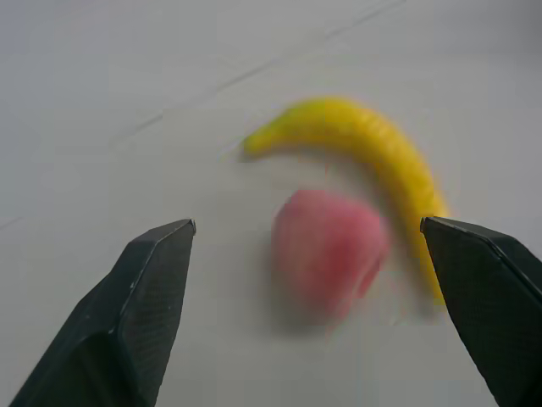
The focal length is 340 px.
* **nearest pick (point (276,317), point (186,240)):** point (186,240)
* **point (494,383) distance from viewpoint (centimetres):** 6.8
* **point (157,279) depth (from camera) (centimetres):** 7.0
